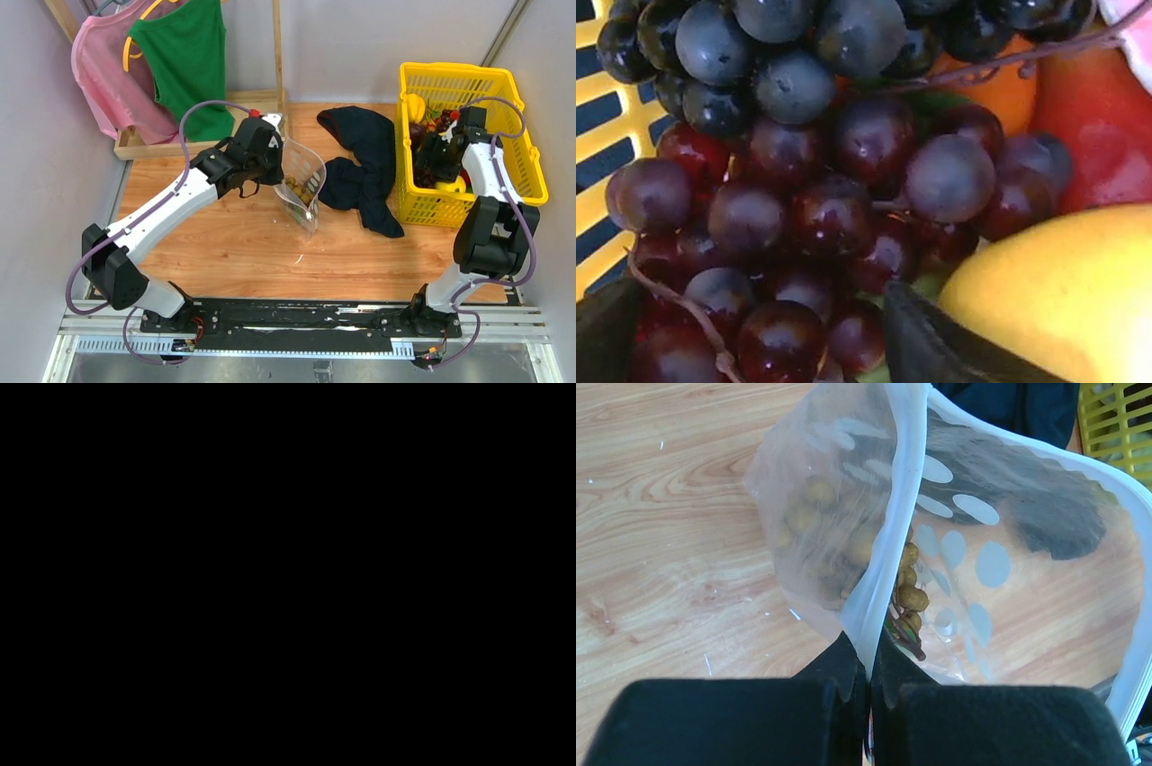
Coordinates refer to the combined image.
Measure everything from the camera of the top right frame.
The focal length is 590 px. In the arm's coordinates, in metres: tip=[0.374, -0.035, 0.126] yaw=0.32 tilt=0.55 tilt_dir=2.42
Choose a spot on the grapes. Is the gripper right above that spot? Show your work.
Grapes: at (789, 252)
Going straight down, the gripper lands at: (758, 294)
Error right in the picture ~ 0.007 m
Error up in the picture ~ 0.011 m
Picture right, in the arm's axes = (cos(yaw), sin(yaw)) = (cos(0.32), sin(0.32)) = (0.949, 0.315)
Picture up, in the arm's axes = (-sin(yaw), cos(yaw)) = (-0.315, 0.949)
Move = error right * picture right + error up * picture up = 0.007 * (0.949, 0.315) + 0.011 * (-0.315, 0.949) = (0.003, 0.013) m
New position = tip + move = (0.374, -0.035) + (0.003, 0.013) = (0.377, -0.022) m
Length of the move = sqrt(0.003**2 + 0.013**2) = 0.013 m
Lined up (within 0.02 m)? 0.013 < 0.02, so yes
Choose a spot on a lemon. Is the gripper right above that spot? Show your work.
Lemon: at (1121, 299)
Going straight down, the gripper lands at: (758, 294)
Error right in the picture ~ 0.078 m
Error up in the picture ~ 0.018 m
Picture right, in the arm's axes = (cos(yaw), sin(yaw)) = (cos(0.32), sin(0.32)) = (0.949, 0.315)
Picture up, in the arm's axes = (-sin(yaw), cos(yaw)) = (-0.315, 0.949)
Move = error right * picture right + error up * picture up = 0.078 * (0.949, 0.315) + 0.018 * (-0.315, 0.949) = (0.068, 0.042) m
New position = tip + move = (0.374, -0.035) + (0.068, 0.042) = (0.442, 0.007) m
Length of the move = sqrt(0.068**2 + 0.042**2) = 0.080 m
Lined up (within 0.02 m)? 0.080 >= 0.02, so no
